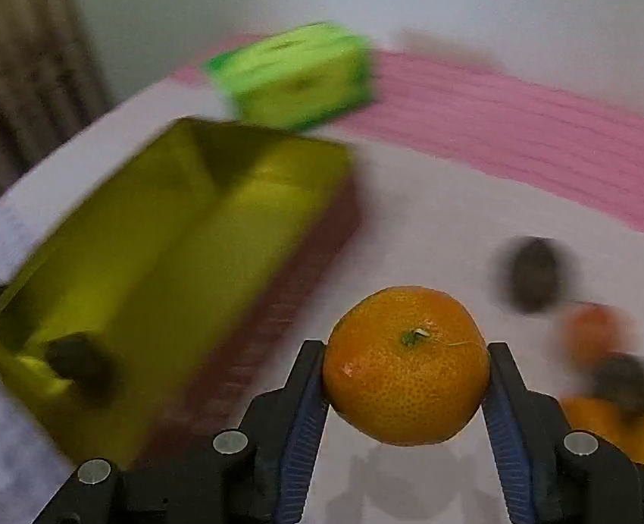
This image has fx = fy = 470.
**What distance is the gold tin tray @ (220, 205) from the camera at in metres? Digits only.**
0.344

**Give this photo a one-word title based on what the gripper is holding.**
Tangerine

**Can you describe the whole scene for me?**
A black two-fingered gripper holds an orange citrus fruit above a table with a white and pink covering. To the left is an open box with a shiny gold inside and a dark object in it, and a green and yellow block sits behind it. More orange and dark round items lie blurred on the right.

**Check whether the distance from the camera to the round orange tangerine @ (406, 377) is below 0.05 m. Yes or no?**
no

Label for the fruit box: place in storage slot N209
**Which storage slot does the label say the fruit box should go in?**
The fruit box should go in storage slot N209.

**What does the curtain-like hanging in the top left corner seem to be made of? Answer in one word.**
Fabric

